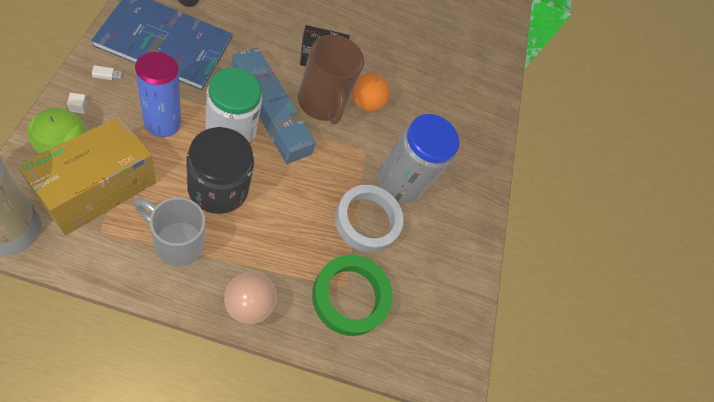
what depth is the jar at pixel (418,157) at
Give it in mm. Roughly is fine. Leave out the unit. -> 718
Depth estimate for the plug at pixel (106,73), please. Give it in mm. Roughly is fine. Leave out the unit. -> 771
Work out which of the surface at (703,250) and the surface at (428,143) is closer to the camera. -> surface at (428,143)
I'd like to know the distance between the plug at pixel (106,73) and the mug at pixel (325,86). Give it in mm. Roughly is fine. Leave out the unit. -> 334
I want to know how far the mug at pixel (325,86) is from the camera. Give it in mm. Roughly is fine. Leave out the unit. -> 779
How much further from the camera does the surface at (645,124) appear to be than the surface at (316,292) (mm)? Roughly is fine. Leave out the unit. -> 1706
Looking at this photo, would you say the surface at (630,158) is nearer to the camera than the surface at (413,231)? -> no
